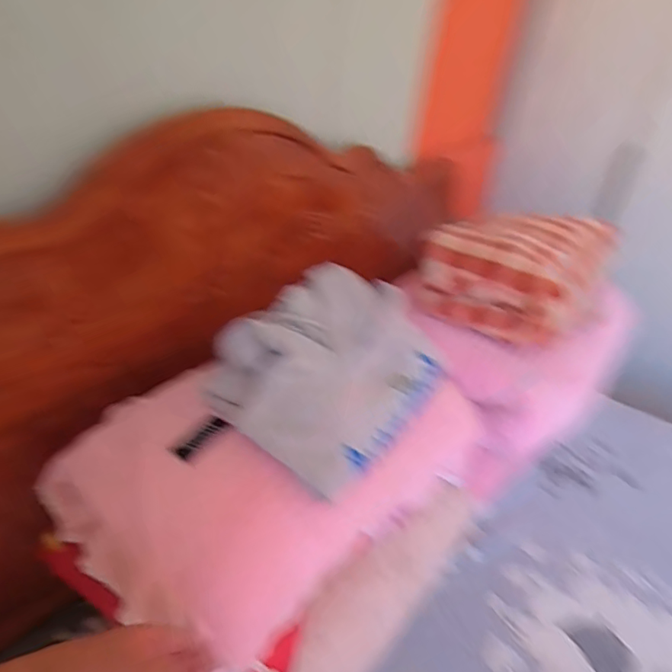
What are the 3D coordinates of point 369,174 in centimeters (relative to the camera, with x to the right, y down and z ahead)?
(8.1, -41.2, 139.1)

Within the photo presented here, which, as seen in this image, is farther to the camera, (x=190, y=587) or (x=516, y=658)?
(x=516, y=658)

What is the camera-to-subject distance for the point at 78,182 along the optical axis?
2.433 feet

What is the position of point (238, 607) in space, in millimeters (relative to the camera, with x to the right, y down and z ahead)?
(-121, 335, 615)

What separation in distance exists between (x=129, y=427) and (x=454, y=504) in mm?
588

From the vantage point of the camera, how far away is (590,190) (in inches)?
71.45

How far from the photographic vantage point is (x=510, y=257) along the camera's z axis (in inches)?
41.85

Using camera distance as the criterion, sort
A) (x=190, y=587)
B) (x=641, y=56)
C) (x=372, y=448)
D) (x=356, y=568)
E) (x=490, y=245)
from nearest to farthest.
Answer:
(x=190, y=587), (x=372, y=448), (x=356, y=568), (x=490, y=245), (x=641, y=56)

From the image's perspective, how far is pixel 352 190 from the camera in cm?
135.0

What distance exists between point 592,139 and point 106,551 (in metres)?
1.859

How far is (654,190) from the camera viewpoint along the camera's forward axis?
1.837 m

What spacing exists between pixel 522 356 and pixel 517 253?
202 mm

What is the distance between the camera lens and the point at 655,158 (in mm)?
1774

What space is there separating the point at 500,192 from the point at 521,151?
152 millimetres

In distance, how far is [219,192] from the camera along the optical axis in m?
0.969

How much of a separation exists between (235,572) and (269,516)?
0.260 feet

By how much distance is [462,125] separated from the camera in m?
2.004

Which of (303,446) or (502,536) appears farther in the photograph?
(502,536)

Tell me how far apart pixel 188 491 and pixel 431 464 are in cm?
49.3

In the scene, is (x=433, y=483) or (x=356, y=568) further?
(x=433, y=483)

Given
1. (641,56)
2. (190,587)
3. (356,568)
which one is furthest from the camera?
(641,56)

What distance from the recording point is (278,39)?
892 mm

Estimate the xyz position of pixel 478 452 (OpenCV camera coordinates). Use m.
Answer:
(0.269, 0.225, 1.020)
